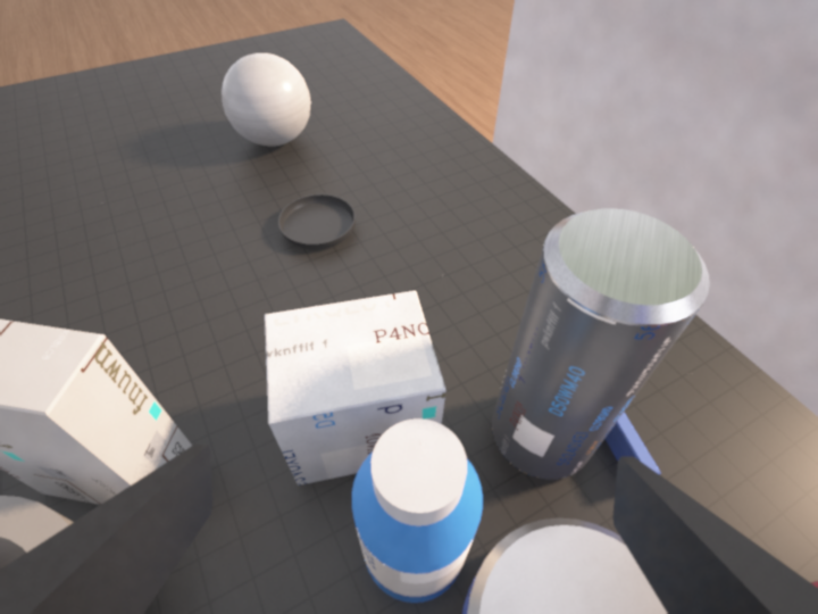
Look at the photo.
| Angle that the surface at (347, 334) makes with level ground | 0° |
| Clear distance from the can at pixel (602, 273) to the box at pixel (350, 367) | 3.1 cm |
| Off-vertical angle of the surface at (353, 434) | 0° |
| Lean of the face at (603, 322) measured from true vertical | 1° |
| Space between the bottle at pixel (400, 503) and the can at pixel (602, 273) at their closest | 3.8 cm |
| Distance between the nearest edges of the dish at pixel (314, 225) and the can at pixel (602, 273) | 16.1 cm |
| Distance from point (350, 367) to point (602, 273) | 10.7 cm |
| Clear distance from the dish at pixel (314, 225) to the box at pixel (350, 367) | 10.9 cm |
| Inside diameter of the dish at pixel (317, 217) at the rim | 5.5 cm |
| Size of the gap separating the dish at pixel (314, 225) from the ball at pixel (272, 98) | 6.9 cm |
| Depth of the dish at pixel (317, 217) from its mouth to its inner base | 0.7 cm |
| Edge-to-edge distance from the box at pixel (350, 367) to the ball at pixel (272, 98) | 22.8 cm |
